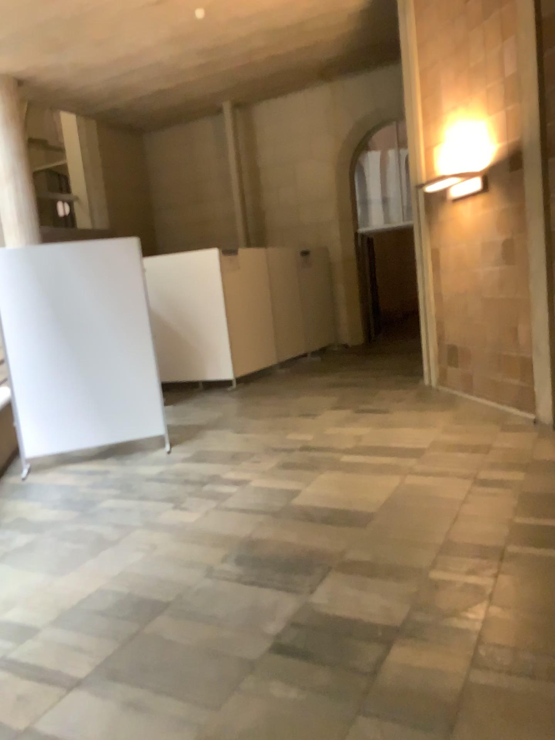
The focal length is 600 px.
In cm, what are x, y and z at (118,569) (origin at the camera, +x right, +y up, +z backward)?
(-86, -108, -322)

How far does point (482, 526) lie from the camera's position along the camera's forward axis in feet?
10.8

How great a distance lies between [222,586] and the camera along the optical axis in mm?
2926

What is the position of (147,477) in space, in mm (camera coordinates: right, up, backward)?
(-1034, -860, -4758)

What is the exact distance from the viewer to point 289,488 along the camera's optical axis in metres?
4.17

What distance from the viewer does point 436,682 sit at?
2117mm

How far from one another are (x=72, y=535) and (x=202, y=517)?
81 cm

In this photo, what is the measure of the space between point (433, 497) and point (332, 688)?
1843 mm

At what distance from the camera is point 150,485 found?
4.54 meters

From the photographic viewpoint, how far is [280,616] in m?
2.62

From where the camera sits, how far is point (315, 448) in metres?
4.95

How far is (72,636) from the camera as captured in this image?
263cm

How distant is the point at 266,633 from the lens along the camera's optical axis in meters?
2.51

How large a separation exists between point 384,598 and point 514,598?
548 mm

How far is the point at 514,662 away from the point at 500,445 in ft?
8.44

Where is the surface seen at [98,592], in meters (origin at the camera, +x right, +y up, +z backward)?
(-0.89, -1.11, -2.99)
